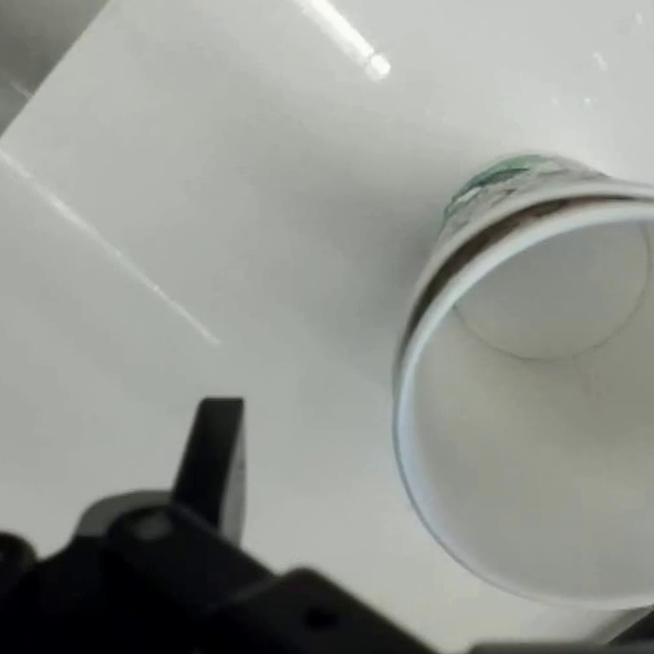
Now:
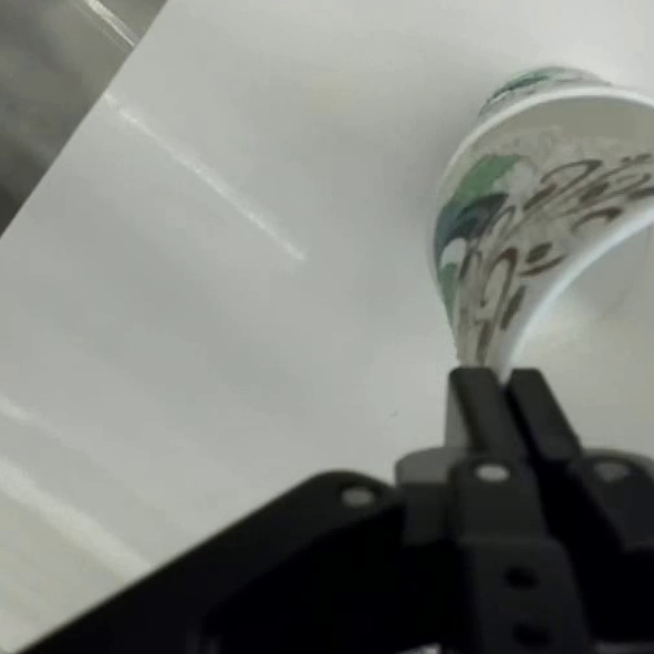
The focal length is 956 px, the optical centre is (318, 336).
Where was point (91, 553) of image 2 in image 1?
out of view
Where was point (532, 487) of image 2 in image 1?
on the gripper
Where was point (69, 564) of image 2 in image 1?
out of view
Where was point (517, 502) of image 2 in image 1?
on the gripper
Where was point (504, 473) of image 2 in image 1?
on the gripper
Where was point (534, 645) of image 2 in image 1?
on the gripper
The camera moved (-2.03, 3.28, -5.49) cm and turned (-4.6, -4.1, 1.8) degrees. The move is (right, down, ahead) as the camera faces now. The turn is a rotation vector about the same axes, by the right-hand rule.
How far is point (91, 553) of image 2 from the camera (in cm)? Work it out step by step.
Same point in image 1: out of view, so can't triangulate
Depth by eye ≈ 50.0 cm
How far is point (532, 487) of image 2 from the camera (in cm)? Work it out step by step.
Same point in image 1: it moves with the camera, so can't triangulate
Depth by eye ≈ 12.6 cm
